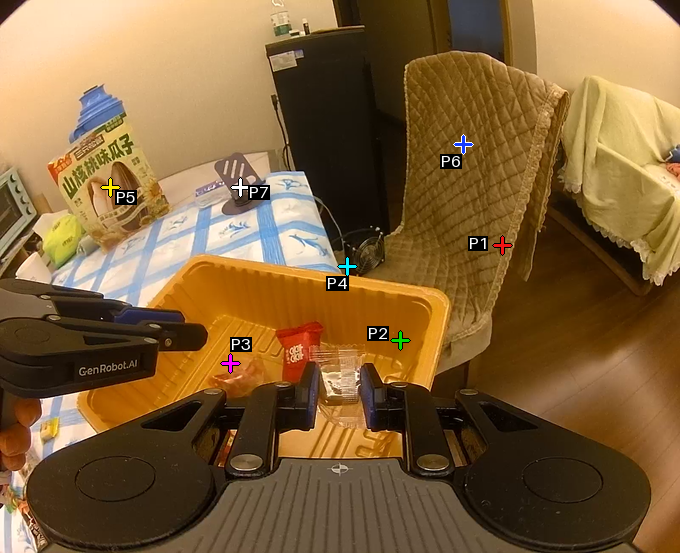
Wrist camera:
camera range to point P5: 0.49 m
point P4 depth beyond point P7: 0.34 m
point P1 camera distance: 0.56 m
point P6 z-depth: 0.58 m
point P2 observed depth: 0.26 m
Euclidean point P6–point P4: 0.43 m
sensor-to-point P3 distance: 0.30 m
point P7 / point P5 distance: 0.29 m
